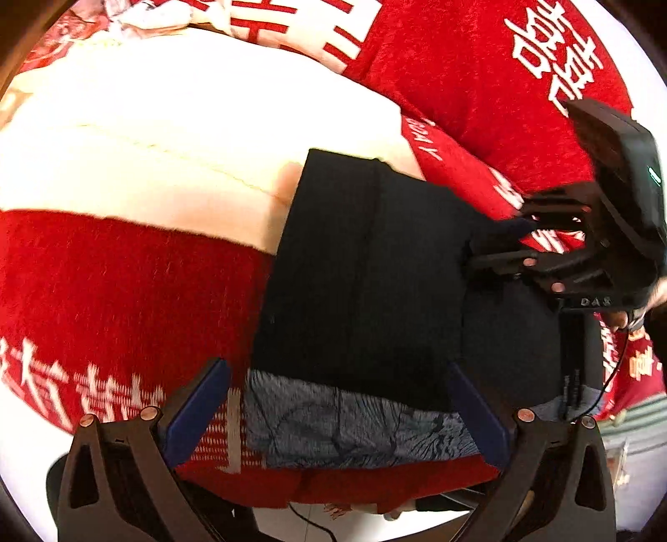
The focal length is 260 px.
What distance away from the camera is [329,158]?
164mm

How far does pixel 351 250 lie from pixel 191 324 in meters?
0.10

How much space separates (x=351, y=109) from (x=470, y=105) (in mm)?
249

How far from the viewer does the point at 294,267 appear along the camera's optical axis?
0.14 meters

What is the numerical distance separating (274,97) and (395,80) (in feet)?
0.84

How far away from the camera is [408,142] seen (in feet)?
0.98

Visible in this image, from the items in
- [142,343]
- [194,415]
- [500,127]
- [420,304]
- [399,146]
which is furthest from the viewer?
[500,127]

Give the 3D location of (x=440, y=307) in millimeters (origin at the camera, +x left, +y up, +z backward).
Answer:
(-62, -13, -144)

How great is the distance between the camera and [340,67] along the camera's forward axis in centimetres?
31.9

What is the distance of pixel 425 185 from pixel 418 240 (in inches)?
2.09

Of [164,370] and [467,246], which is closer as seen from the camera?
[164,370]

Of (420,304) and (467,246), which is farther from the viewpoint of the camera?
(467,246)

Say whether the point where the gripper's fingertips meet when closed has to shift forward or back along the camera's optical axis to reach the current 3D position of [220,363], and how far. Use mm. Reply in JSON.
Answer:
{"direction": "back", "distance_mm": 30}

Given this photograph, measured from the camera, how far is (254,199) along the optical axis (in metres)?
0.15

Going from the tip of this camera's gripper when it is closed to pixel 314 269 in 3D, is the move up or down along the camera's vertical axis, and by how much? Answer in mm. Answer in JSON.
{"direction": "up", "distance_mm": 43}

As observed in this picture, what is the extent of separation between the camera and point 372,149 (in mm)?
234

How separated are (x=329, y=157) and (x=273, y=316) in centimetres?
11.5

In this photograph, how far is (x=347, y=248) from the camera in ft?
0.47

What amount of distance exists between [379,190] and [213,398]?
0.15 meters

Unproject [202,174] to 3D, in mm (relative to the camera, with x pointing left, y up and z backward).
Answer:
(87, 72, -141)

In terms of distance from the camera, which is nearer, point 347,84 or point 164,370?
point 164,370

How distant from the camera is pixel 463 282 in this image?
0.16 meters

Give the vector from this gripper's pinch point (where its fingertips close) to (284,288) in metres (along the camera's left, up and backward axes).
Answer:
(0.027, 0.033, -0.002)

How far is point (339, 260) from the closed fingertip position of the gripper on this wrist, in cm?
4.9

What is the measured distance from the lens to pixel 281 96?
0.21 m

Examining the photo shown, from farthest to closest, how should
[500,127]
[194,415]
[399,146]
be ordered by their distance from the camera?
[500,127], [399,146], [194,415]

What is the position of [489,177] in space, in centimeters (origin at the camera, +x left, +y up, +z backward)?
(-28.2, 19.7, -38.3)
